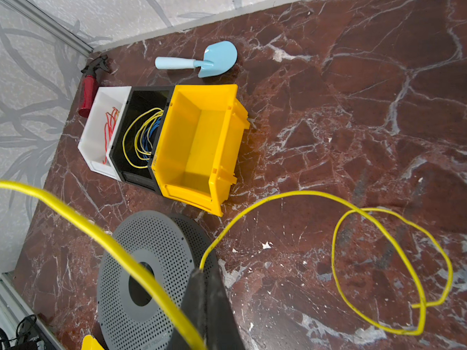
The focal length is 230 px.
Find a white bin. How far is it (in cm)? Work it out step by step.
Position in the image: (111, 96)
Edge pixels: (97, 172), (108, 87)
Apparent span = √((108 - 97)² + (172 - 87)²) = 86 px
Physical span ≈ 18.7 cm
Distance = focal length × physical span / apparent span = 230 × 18.7 / 86 = 50.0 cm
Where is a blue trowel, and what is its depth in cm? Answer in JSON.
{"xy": [220, 54], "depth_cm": 45.7}
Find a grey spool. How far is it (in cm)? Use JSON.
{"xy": [164, 241], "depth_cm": 34.2}
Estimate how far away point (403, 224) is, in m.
0.26
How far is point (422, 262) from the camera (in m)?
0.24
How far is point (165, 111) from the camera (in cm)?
39.7
